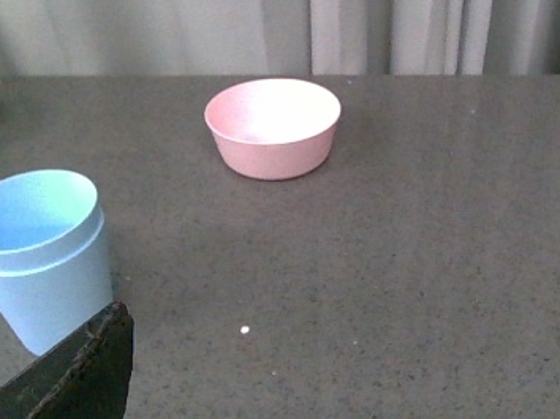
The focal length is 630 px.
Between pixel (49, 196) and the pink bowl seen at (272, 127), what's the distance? Approximately 25.5 cm.
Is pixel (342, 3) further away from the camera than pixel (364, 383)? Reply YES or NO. YES
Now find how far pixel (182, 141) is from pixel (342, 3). roughly 22.5 cm
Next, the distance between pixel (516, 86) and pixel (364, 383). approx 43.4 cm
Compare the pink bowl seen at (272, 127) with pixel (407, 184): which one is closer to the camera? Pixel (407, 184) is in front.
